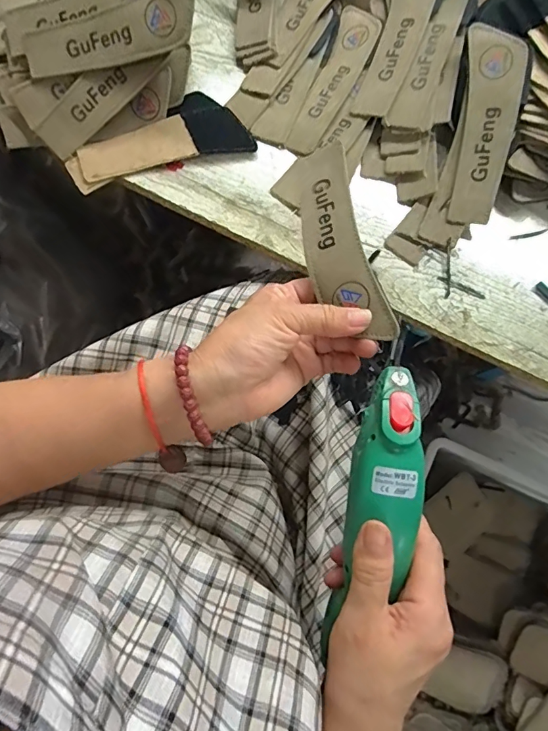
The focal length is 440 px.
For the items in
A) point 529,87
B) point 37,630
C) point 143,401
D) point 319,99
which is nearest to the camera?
point 37,630

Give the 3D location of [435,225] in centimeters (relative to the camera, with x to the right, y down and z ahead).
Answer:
(14.5, -12.7, 40.0)

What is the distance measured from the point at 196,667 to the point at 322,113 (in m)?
0.437

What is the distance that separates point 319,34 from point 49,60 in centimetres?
24.6

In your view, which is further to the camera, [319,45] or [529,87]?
[319,45]

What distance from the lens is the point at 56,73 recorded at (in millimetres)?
381

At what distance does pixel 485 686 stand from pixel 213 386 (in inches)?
28.29

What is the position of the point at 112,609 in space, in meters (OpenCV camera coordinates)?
(-0.074, 0.112, 0.203)

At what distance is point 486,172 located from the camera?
1.264ft

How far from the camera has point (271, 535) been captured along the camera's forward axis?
34.5cm

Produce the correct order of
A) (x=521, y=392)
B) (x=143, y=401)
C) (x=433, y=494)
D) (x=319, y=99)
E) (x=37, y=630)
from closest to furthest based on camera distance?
(x=37, y=630), (x=143, y=401), (x=319, y=99), (x=433, y=494), (x=521, y=392)

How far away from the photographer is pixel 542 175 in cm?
39.0

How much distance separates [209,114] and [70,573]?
0.392 meters

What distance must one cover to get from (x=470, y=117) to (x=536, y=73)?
0.065 metres

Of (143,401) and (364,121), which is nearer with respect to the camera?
(143,401)

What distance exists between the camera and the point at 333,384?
40.8cm

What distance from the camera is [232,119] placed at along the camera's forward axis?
0.413 meters

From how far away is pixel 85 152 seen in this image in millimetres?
405

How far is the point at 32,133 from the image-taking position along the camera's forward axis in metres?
0.400

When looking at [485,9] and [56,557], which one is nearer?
[56,557]

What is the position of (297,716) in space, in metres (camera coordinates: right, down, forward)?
(0.012, 0.172, 0.218)

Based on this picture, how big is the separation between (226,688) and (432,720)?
2.047 feet

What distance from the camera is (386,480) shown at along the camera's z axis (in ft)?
0.825
